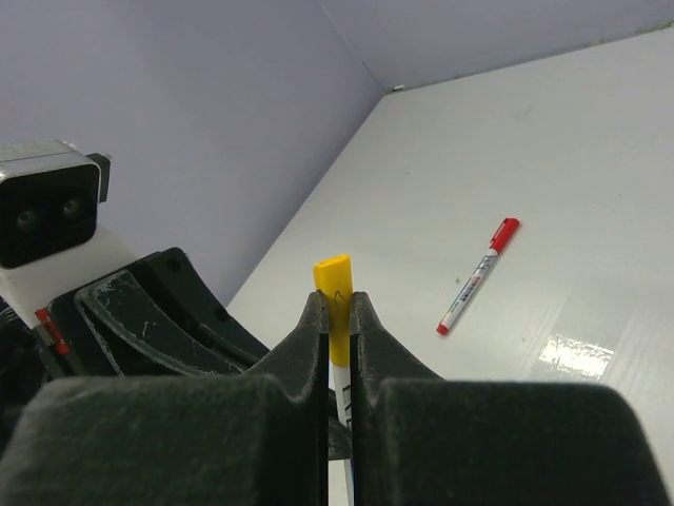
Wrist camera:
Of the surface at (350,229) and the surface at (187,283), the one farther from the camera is the surface at (350,229).
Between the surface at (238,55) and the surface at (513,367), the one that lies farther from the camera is the surface at (238,55).
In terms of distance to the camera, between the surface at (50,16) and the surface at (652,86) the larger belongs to the surface at (50,16).
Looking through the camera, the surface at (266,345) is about 586 millimeters away.
